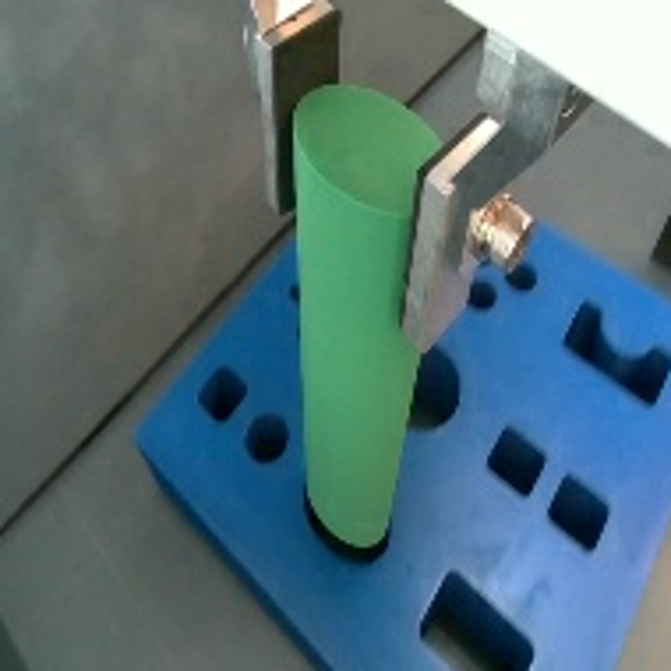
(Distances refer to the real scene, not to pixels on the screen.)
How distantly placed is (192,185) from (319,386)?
231 millimetres

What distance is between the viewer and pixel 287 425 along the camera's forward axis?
11.26 inches

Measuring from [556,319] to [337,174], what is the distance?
0.215 m

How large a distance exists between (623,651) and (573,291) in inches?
5.68

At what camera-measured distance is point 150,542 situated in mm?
312

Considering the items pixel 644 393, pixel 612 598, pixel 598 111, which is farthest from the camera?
pixel 598 111

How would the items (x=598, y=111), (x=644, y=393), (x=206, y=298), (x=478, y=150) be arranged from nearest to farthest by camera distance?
(x=478, y=150), (x=644, y=393), (x=206, y=298), (x=598, y=111)

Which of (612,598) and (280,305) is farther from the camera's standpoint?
(280,305)

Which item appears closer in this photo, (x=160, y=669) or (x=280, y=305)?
(x=160, y=669)

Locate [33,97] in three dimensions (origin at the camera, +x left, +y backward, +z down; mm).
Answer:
(178, -324, -106)

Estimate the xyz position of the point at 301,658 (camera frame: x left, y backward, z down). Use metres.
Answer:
(0.017, -0.279, 0.124)

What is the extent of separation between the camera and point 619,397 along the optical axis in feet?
0.931

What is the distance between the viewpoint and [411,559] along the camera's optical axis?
0.822 feet

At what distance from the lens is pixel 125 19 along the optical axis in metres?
0.351

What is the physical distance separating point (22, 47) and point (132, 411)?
17.4cm

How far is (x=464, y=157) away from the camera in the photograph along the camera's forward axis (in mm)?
111

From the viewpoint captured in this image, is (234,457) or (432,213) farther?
(234,457)

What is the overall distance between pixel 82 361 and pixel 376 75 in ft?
0.915

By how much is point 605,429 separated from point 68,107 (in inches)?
13.08

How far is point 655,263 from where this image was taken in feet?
1.271

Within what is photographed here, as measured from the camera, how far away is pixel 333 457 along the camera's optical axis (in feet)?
0.662

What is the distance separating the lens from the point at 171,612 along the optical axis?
29.3 cm

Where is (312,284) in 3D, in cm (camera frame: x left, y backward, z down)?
(0.6, -15.4, -1.1)
